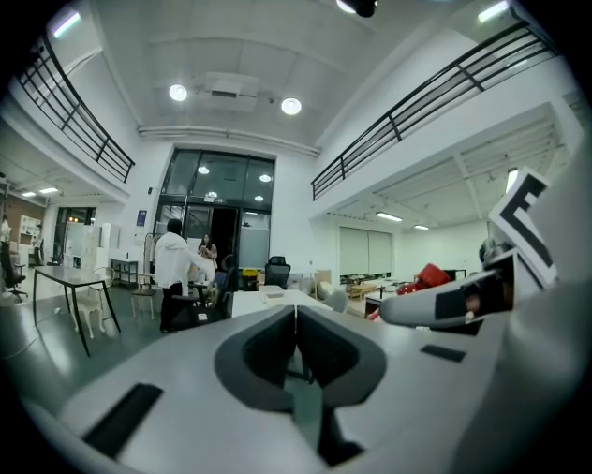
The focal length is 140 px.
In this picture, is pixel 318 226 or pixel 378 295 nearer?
pixel 378 295

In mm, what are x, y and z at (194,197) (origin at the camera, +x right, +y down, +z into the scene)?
(-2938, -1158, 3509)

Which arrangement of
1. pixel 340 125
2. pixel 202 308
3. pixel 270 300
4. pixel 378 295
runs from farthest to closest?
pixel 340 125, pixel 378 295, pixel 202 308, pixel 270 300

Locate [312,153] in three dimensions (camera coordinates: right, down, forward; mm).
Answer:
(575, -2955, 4538)

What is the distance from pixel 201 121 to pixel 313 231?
507.8cm

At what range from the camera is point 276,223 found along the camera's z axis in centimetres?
414.4

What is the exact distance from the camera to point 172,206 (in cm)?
335.3

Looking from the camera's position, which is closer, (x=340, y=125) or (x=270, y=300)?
(x=270, y=300)

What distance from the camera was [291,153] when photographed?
4.608 metres

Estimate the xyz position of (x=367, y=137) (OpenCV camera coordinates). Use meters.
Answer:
(1.571, -2.198, 2.539)

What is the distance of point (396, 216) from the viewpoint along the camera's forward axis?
367.6cm

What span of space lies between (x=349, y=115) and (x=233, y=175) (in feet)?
12.673

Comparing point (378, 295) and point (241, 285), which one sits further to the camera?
point (241, 285)

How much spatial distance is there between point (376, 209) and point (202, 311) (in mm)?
4743

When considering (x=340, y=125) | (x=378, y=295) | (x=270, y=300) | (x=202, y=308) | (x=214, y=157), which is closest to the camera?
(x=270, y=300)

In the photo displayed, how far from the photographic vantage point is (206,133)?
3.340 meters

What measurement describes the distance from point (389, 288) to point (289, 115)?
23.847 feet

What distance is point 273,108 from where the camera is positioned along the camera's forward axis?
131.24 inches

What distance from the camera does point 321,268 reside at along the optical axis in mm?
4459

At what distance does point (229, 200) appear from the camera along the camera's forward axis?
152.97 inches

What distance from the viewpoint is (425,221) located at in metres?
4.394

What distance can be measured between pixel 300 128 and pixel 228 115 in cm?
237.3

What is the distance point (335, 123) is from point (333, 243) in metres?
3.803
